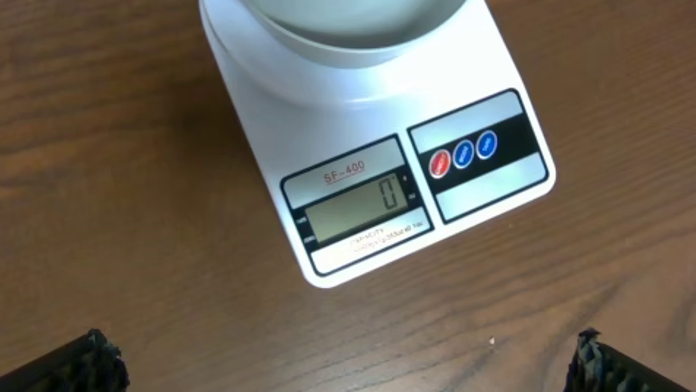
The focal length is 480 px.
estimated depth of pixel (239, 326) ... 10 inches.
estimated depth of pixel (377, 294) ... 10 inches.
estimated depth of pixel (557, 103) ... 11 inches.
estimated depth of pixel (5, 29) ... 10 inches.
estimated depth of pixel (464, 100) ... 10 inches.
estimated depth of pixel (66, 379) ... 3 inches.
